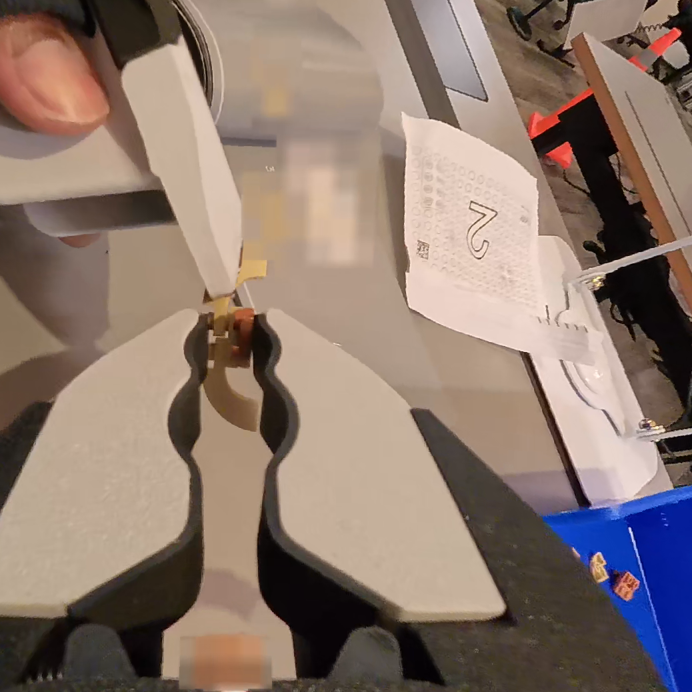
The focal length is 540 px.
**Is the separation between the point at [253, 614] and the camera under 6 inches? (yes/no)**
No.

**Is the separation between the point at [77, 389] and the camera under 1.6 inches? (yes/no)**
No.

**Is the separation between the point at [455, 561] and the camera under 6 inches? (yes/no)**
Yes.

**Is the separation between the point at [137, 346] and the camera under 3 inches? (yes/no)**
No.

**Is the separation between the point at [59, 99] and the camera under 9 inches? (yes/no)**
Yes.

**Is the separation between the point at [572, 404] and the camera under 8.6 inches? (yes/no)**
No.

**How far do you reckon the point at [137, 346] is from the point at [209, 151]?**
1.9 inches.

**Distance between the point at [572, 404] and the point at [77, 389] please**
16.8 inches.

